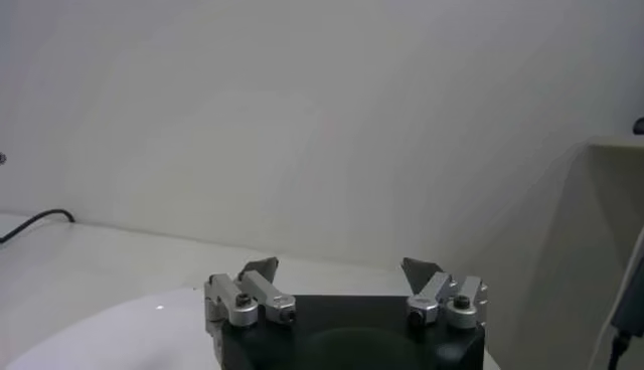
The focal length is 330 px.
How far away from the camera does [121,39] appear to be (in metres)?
0.532

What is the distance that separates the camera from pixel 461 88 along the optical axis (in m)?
0.533

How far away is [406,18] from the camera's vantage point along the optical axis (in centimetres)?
51.3

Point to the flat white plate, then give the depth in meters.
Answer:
(101, 337), 0.297 meters

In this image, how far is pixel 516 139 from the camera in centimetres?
55.1

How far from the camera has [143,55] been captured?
1.756 ft

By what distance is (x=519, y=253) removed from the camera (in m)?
0.593

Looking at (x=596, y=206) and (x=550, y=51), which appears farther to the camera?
(x=596, y=206)

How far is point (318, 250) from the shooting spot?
58.5 centimetres

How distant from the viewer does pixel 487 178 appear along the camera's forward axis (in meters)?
0.564

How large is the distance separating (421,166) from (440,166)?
3.3 centimetres

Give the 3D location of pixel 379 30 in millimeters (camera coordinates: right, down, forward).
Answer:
(85, -245, 516)

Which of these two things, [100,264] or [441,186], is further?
[441,186]

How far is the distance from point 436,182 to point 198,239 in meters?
0.427

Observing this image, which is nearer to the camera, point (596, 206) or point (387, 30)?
point (387, 30)

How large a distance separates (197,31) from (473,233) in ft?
1.891

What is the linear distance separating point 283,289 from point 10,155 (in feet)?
1.740

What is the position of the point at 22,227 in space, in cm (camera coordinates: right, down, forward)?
(-45.5, 6.2, 49.1)
